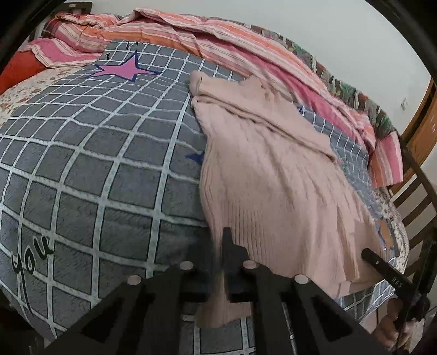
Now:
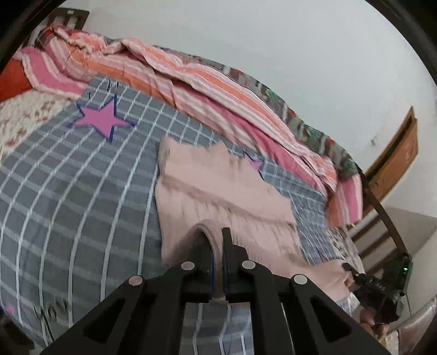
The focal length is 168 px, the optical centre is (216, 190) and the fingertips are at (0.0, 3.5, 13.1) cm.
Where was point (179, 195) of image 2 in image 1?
[219, 108]
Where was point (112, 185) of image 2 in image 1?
[135, 108]
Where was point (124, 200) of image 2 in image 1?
[148, 116]
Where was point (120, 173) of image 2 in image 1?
[144, 99]
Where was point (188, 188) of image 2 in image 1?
[228, 105]
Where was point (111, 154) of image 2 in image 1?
[135, 89]
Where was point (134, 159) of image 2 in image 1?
[161, 92]
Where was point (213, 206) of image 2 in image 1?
[254, 122]
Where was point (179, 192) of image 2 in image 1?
[218, 106]
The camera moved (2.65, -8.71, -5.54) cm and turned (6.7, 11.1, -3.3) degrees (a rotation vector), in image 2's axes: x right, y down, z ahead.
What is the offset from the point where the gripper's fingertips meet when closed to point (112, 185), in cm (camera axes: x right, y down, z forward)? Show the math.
In image 1: (135, 108)
Lens distortion: too large to triangulate
Depth ≈ 22.6 cm
Right of the camera ≈ -16.1 cm
Down from the camera ≈ -0.8 cm
From the fingertips = (right, down, depth) − fingertips = (-16.1, -0.8, 22.6) − (0.0, 3.5, 13.1) = (-16.1, -4.3, 9.5) cm
If I closed now, would that point be between the fingertips? no
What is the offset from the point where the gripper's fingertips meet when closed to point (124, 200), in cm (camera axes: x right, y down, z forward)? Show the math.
In image 1: (148, 116)
Lens distortion: too large to triangulate
Depth ≈ 22.0 cm
Right of the camera ≈ -13.4 cm
Down from the camera ≈ 1.6 cm
From the fingertips = (right, down, depth) − fingertips = (-13.4, 1.6, 22.0) − (0.0, 3.5, 13.1) = (-13.4, -1.9, 8.9) cm
If I closed now, would that point be between the fingertips? no
